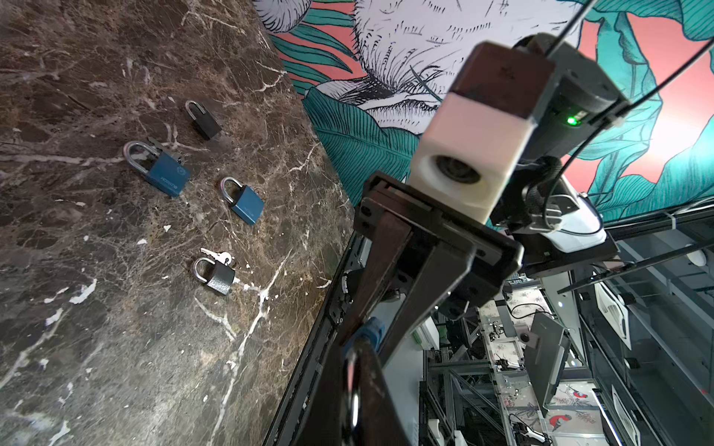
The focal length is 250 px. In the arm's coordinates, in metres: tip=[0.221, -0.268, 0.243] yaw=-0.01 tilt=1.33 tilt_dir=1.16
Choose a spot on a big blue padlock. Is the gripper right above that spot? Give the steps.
Big blue padlock: at (166, 174)
Going straight down, the gripper lands at: (90, 392)
Gap right in the picture ≈ -0.031 m (measured parallel to the ground, though from here the point appears right of the landing spot)
Gap up in the picture ≈ 0.188 m
Picture right, in the arm's axes = (cos(yaw), sin(yaw)) = (cos(-0.01), sin(-0.01)) = (1.000, -0.010)
Picture up, in the arm's axes = (-sin(yaw), cos(yaw)) = (0.010, 1.000)
Move = gap right × picture right + gap up × picture up = -0.031 × (1.000, -0.010) + 0.188 × (0.010, 1.000) = (-0.029, 0.188) m
Goal = tip + move = (0.221, -0.268) + (-0.029, 0.188) = (0.192, -0.080) m
Length of the move = √((-0.029)² + 0.188²) = 0.190 m
Lined up (within 0.02 m)? 0.190 ≥ 0.02, so no
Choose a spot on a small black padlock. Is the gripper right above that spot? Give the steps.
Small black padlock: at (203, 120)
Going straight down, the gripper lands at: (90, 392)
Gap right in the picture ≈ -0.024 m (measured parallel to the ground, though from here the point appears right of the landing spot)
Gap up in the picture ≈ 0.292 m
Picture right, in the arm's axes = (cos(yaw), sin(yaw)) = (cos(-0.01), sin(-0.01)) = (1.000, -0.010)
Picture up, in the arm's axes = (-sin(yaw), cos(yaw)) = (0.010, 1.000)
Move = gap right × picture right + gap up × picture up = -0.024 × (1.000, -0.010) + 0.292 × (0.010, 1.000) = (-0.021, 0.292) m
Goal = tip + move = (0.221, -0.268) + (-0.021, 0.292) = (0.200, 0.024) m
Length of the move = √((-0.021)² + 0.292²) = 0.293 m
Lined up (within 0.02 m)? 0.293 ≥ 0.02, so no
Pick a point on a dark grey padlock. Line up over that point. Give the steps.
Dark grey padlock: at (216, 276)
Going straight down, the gripper lands at: (90, 392)
Gap right in the picture ≈ 0.063 m
Gap up in the picture ≈ 0.111 m
Picture right, in the arm's axes = (cos(yaw), sin(yaw)) = (cos(-0.01), sin(-0.01)) = (1.000, -0.010)
Picture up, in the arm's axes = (-sin(yaw), cos(yaw)) = (0.010, 1.000)
Move = gap right × picture right + gap up × picture up = 0.063 × (1.000, -0.010) + 0.111 × (0.010, 1.000) = (0.064, 0.110) m
Goal = tip + move = (0.221, -0.268) + (0.064, 0.110) = (0.285, -0.158) m
Length of the move = √(0.064² + 0.110²) = 0.127 m
Lined up to begin with (within 0.02 m)? 0.127 ≥ 0.02, so no
